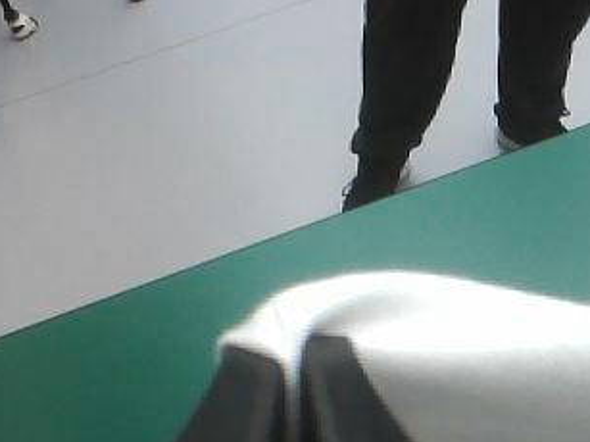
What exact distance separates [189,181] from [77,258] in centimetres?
31.4

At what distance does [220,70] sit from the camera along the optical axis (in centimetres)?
255.8

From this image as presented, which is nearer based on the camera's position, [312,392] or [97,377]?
[312,392]

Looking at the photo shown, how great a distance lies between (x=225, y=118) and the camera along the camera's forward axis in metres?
2.400

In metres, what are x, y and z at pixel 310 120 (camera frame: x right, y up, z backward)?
(0.038, 0.248, -2.317)

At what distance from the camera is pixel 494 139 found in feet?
6.950

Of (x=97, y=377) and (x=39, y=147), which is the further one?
(x=39, y=147)

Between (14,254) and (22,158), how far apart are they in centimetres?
35.9

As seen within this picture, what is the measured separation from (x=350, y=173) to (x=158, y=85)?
703 millimetres

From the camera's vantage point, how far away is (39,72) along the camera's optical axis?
108.72 inches

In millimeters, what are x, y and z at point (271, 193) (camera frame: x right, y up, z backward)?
(-53, 64, -2166)

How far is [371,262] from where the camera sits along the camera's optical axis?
0.796m

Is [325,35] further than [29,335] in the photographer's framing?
Yes

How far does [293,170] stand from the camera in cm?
220.7

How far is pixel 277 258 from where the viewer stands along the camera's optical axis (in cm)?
82.5

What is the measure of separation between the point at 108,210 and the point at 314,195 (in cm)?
50.3

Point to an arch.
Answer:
(377,312)

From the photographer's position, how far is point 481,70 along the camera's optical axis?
2296mm
